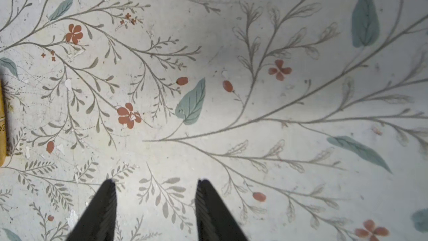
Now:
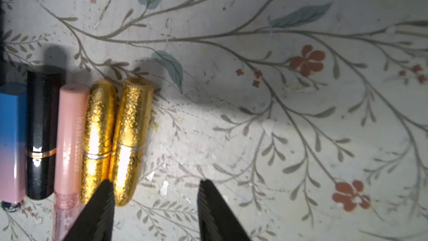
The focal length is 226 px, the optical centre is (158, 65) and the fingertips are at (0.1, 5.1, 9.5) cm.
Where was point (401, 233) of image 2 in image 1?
[166, 133]
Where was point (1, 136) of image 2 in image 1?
out of view
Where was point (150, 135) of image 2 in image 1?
[10, 116]
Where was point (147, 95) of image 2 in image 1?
out of view
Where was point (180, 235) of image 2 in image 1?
[46, 186]
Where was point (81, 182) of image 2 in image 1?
out of view
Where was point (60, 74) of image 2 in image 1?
out of view
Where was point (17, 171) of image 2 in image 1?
out of view
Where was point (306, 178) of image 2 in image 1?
[100, 113]
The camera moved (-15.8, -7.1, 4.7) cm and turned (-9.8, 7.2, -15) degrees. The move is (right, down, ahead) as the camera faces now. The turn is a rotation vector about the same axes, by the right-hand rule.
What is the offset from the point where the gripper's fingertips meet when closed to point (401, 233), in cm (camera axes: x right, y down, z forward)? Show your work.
Same point in image 1: (166, 133)
Lens distortion: small
Corrected for the turn = (166, 133) rotated by (9.8, -7.2, 15) degrees = (126, 89)
Parallax in x = 126 - 401 = -275 px
Pixels from centre = 126 - 158 = -32 px
Depth = (focal length * move right - pixels from centre * move ahead) / parallax = (226 * (-15.8) - (-32) * 4.7) / (-275) = (-3570.8 - (-150.4)) / (-275) = -3420.4 / (-275) = 12.4 cm
Right of the camera: about 13.4 cm
Down from the camera: about 8.6 cm
From the fingertips = (right, down, depth) - fingertips = (13.4, 8.6, 12.4) - (0.1, 5.1, 9.5) = (13.3, 3.5, 2.9) cm
Between the fingers? no
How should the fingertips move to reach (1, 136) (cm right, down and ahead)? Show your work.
Same point in image 1: out of view, so can't triangulate
Depth by eye: about 14.0 cm
Right of the camera: about -9.7 cm
Down from the camera: about 4.2 cm
From the fingertips = (right, down, depth) - fingertips = (-9.7, 4.2, 14.0) - (0.1, 5.1, 9.5) = (-9.8, -0.9, 4.5) cm
Between the fingers? no
